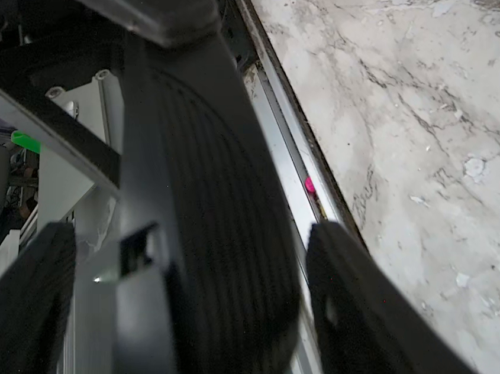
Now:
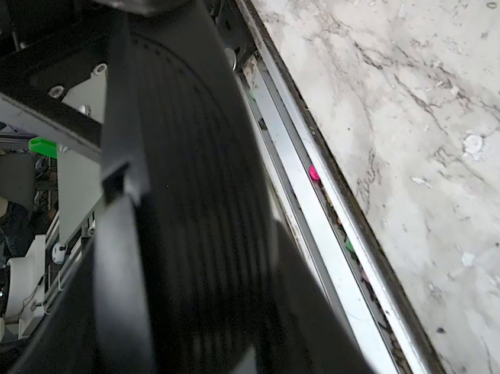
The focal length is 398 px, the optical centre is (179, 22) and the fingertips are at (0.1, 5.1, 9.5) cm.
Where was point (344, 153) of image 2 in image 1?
[342, 167]
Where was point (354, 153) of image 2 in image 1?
[353, 168]
